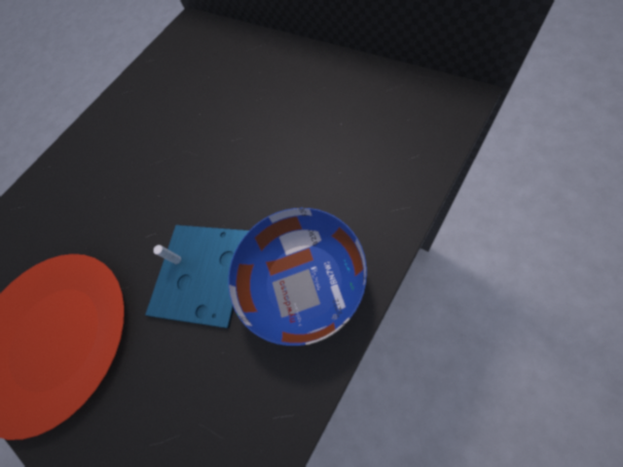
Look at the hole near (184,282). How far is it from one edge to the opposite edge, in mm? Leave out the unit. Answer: 26
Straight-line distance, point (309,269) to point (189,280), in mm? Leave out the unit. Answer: 191
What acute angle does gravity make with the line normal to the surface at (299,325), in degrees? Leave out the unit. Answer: 38
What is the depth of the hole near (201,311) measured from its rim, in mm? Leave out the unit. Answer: 5
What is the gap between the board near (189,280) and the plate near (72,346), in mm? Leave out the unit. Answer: 29
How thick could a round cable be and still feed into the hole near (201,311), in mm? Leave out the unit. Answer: 20
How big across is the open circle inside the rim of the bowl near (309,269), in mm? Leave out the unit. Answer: 178
